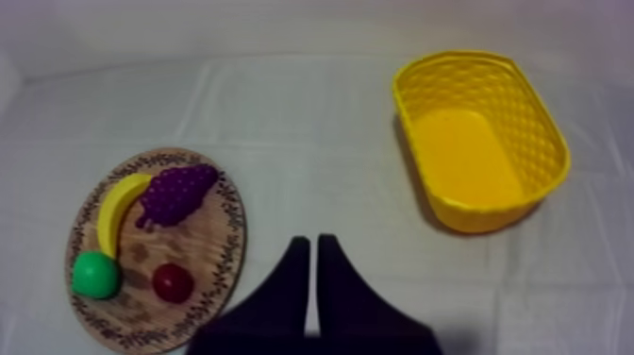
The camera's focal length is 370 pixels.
What's the depth to the surface at [152, 111]?
584 millimeters.
What's the depth to the yellow basket at [538, 123]?
395 millimeters.
Find out if the surface at [506, 237] is farther than 200 millimeters from the camera
Write 1 for yes and 0 for no.
1
Identify the one closer to the camera: the surface at [240, 283] or the surface at [264, 34].
The surface at [240, 283].
